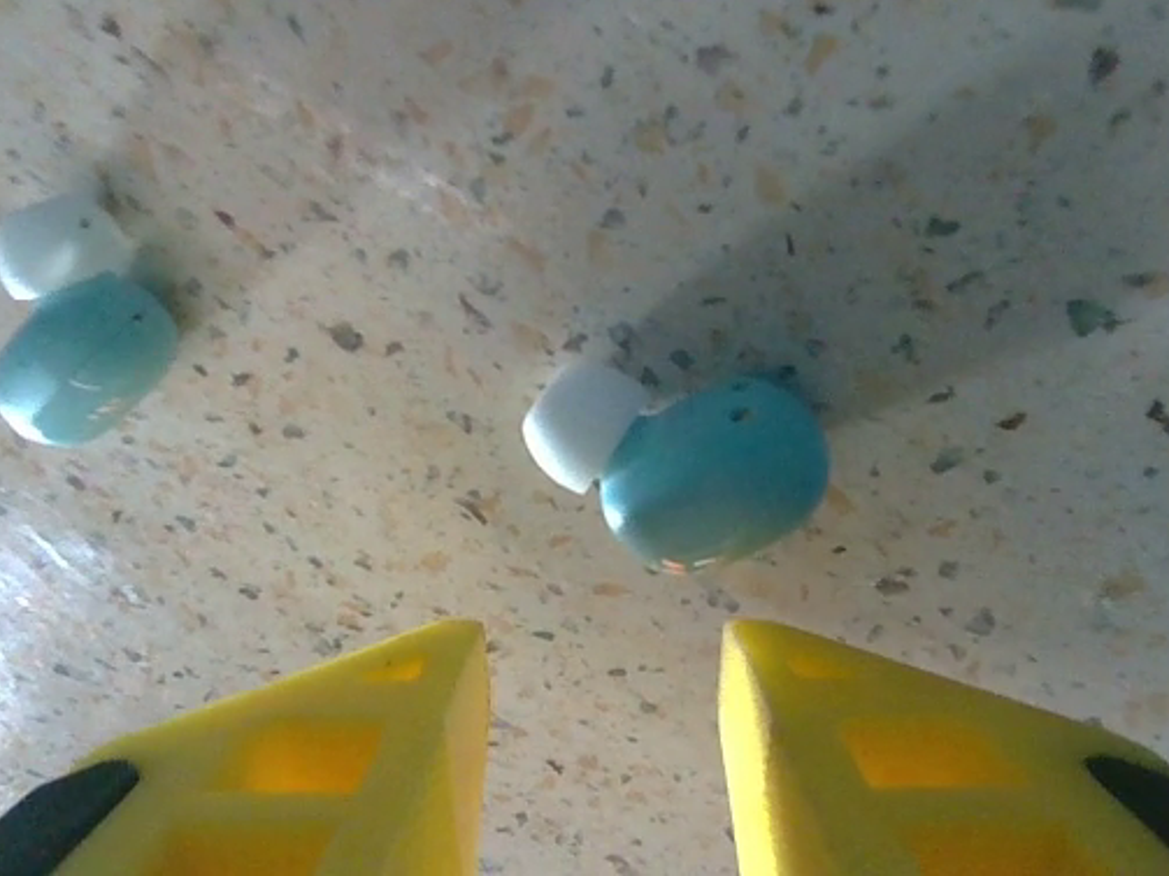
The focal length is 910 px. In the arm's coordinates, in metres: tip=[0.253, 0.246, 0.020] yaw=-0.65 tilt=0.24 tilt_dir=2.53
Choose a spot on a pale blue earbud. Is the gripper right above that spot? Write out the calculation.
Pale blue earbud: pixel (700, 465)
Spot straight below the gripper: (626, 586)
Offset right in the image ≈ 0.008 m
Offset up in the image ≈ 0.025 m
Image right, in the arm's axes = (cos(yaw), sin(yaw)) = (cos(-0.65), sin(-0.65)) = (0.796, -0.605)
Image up, in the arm's axes = (-sin(yaw), cos(yaw)) = (0.605, 0.796)
Move = offset right × image right + offset up × image up = 0.008 × (0.796, -0.605) + 0.025 × (0.605, 0.796) = (0.021, 0.015) m
New position = tip + move = (0.253, 0.246) + (0.021, 0.015) = (0.274, 0.261) m
Length of the move = √(0.021² + 0.015²) = 0.026 m
Lined up (within 0.02 m)? 0.026 ≥ 0.02, so no
